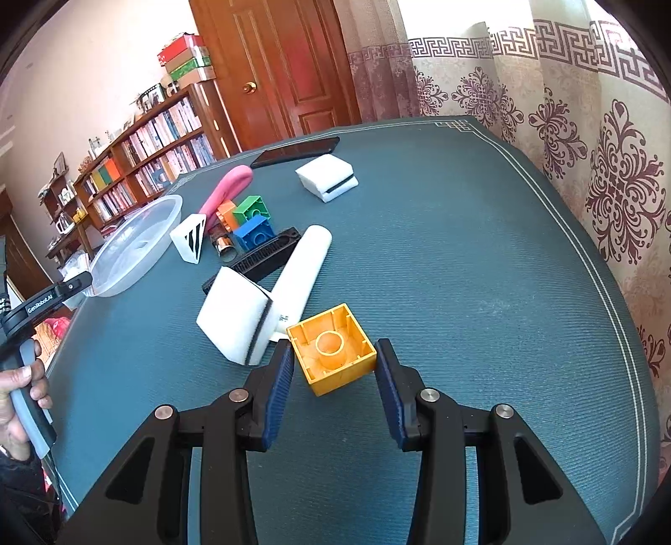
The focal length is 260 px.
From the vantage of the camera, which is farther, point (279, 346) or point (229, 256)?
point (229, 256)

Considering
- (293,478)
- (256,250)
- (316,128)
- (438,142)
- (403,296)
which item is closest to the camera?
(293,478)

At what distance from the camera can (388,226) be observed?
221mm

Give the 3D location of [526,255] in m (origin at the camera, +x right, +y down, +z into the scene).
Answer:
(0.155, -0.020, 0.160)

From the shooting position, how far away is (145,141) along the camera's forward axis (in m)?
1.116

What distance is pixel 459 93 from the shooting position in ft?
1.272

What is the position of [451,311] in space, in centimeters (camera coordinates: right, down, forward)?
(7.7, 2.0, 15.1)

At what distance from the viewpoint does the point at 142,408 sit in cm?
15.3

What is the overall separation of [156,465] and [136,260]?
299mm

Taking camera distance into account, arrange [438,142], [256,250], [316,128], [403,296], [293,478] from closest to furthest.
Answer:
[293,478] → [403,296] → [256,250] → [438,142] → [316,128]

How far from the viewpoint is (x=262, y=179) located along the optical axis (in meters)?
0.382

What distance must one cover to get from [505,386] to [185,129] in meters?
1.618

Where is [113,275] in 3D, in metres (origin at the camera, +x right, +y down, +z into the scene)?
(-0.368, -0.008, 0.320)

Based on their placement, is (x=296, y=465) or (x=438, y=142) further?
(x=438, y=142)

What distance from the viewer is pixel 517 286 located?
0.478 ft

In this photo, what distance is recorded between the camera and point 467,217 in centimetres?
20.5

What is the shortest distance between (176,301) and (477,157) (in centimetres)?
40.7

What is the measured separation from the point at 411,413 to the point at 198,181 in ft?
1.998

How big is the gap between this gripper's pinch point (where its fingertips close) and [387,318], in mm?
49

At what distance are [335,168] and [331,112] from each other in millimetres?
1150

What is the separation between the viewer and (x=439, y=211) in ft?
0.721

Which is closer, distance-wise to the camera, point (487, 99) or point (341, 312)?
point (341, 312)

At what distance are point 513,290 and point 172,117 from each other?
1.638m

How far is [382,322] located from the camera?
0.524 feet

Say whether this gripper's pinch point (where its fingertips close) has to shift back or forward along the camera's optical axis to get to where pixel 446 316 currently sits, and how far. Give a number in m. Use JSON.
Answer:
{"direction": "forward", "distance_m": 0.020}

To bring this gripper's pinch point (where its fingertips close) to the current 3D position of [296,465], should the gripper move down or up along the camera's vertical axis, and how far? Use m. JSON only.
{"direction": "down", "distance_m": 0.064}

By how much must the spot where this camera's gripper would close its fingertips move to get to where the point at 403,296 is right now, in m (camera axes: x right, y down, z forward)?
(0.048, -0.025, 0.039)
